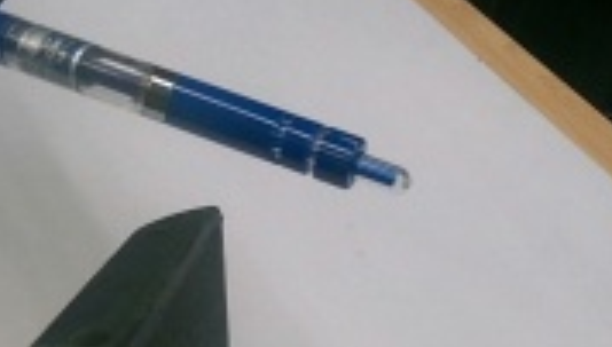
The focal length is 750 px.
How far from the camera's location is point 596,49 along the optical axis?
4.829 ft

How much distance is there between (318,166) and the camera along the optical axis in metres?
0.16

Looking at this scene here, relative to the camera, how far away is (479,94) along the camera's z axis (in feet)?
1.65

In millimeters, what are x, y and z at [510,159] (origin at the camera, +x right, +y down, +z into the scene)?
(125, -8, 448)

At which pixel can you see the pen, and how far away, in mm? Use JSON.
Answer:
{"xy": [173, 104], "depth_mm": 169}

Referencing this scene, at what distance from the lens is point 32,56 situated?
0.574 feet

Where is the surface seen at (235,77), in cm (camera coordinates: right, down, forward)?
(-3.9, -5.5, 44.0)

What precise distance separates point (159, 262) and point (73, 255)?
0.23m

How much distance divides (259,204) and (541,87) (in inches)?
12.36

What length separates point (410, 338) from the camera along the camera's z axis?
1.030ft

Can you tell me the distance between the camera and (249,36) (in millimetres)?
484

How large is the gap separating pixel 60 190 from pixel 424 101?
9.46 inches

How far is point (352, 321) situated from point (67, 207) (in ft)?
0.42

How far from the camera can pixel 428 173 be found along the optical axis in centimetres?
41.5

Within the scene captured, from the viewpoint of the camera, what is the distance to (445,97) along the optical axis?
487 mm
